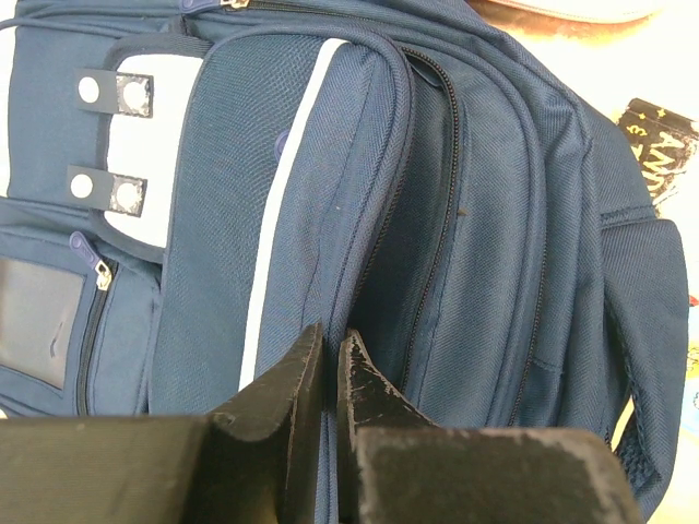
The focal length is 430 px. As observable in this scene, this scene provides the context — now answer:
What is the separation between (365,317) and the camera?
0.602 ft

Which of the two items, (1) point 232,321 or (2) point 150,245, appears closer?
(1) point 232,321

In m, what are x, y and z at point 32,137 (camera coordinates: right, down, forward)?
(-0.212, -0.084, 0.275)

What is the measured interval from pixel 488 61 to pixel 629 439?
175 mm

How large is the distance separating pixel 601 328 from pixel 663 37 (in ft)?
0.501

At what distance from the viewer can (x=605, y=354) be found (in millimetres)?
180

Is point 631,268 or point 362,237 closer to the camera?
point 362,237

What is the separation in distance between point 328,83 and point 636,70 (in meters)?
0.163

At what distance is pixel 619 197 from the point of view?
18.0cm

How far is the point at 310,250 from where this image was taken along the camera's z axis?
15.5 cm

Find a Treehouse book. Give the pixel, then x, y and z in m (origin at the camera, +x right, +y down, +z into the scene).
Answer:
(660, 142), at (0.148, -0.060, 0.205)

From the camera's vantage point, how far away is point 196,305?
210mm

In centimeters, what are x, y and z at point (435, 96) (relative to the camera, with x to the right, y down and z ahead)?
(3.3, -7.1, 17.8)

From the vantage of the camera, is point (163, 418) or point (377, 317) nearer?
point (163, 418)

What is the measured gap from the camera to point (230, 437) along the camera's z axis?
42 millimetres

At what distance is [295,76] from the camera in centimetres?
17.5

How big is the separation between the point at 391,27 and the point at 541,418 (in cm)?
19.3

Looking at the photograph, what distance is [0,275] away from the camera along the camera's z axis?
0.973ft
